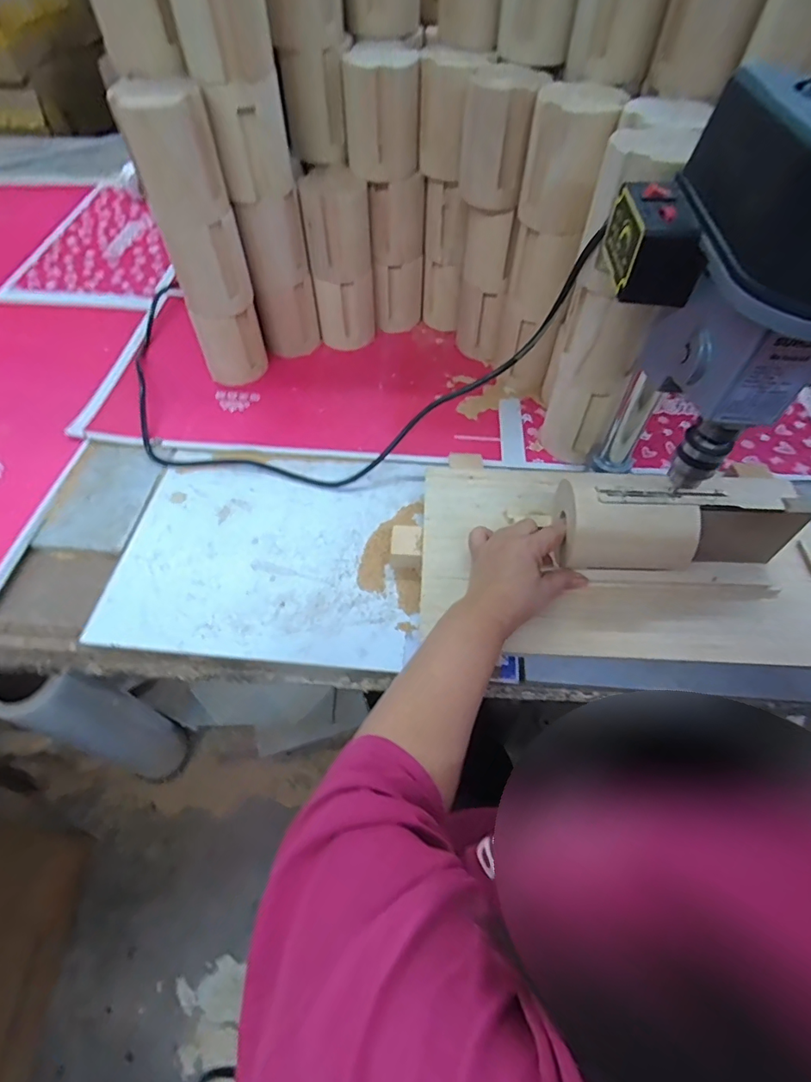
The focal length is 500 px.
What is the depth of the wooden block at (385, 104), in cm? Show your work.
Opposite edges: (382, 41), (378, 184)
Real span ≈ 15.5 cm
Apparent span = sqrt((382 - 378)^2 + (184 - 41)^2) = 143 px
Depth = focal length * real span / apparent span = 500 * 15.5 / 143 = 54.2 cm
